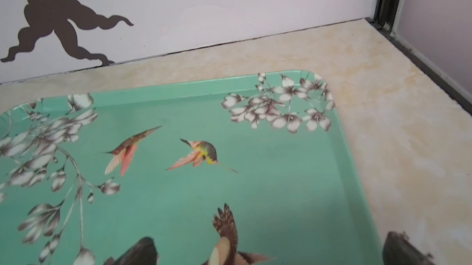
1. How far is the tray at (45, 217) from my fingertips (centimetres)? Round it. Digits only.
25
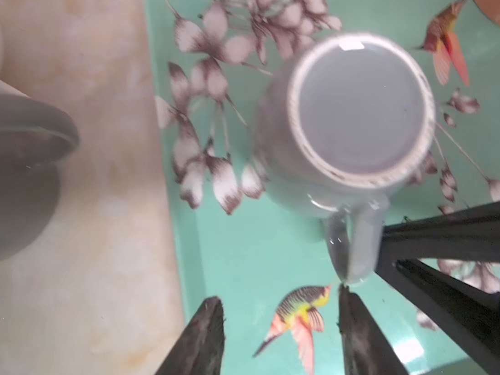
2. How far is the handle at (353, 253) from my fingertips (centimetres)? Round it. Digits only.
5
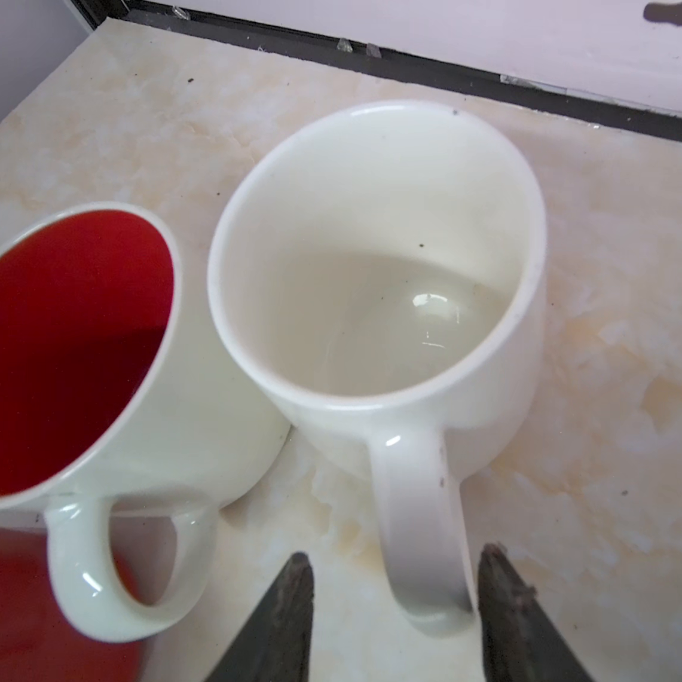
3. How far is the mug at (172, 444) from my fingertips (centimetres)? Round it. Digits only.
7
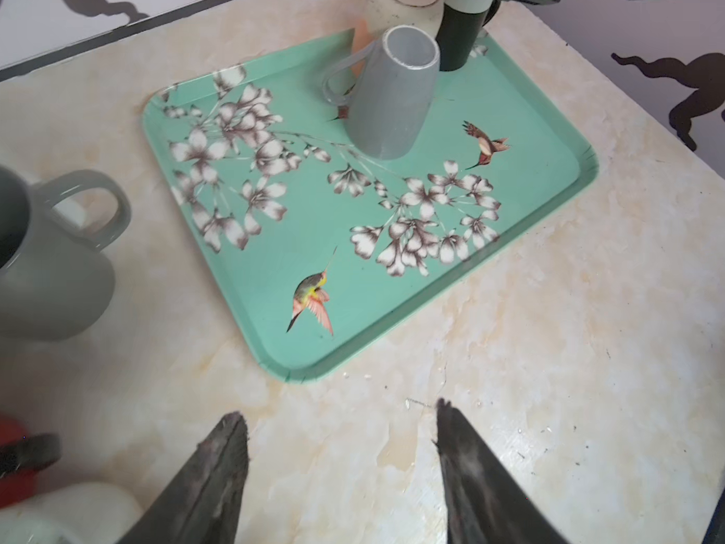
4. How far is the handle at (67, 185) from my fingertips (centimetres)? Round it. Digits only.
22
